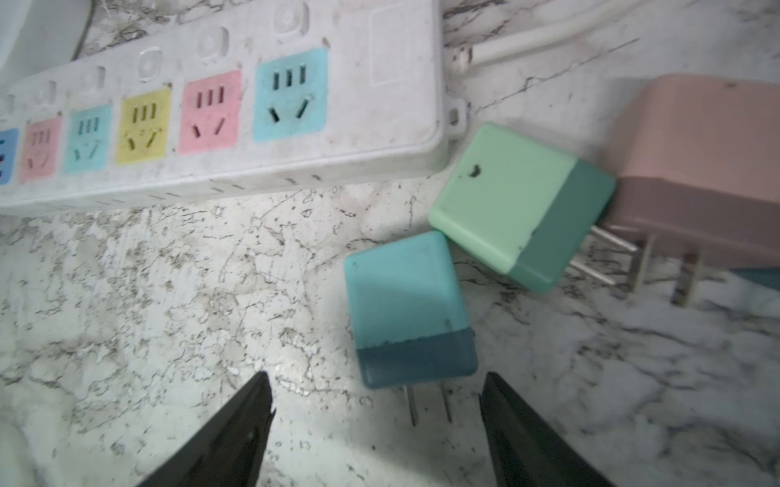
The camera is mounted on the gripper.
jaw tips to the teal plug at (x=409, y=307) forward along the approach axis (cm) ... 1.3
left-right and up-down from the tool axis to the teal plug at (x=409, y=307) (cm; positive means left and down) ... [-0.9, -2.4]
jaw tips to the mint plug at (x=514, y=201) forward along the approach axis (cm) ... 2.4
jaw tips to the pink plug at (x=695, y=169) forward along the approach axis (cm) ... 1.8
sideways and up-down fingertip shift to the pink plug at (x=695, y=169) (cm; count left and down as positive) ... [-9.2, -6.9]
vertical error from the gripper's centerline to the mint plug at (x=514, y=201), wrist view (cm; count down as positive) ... -5.7
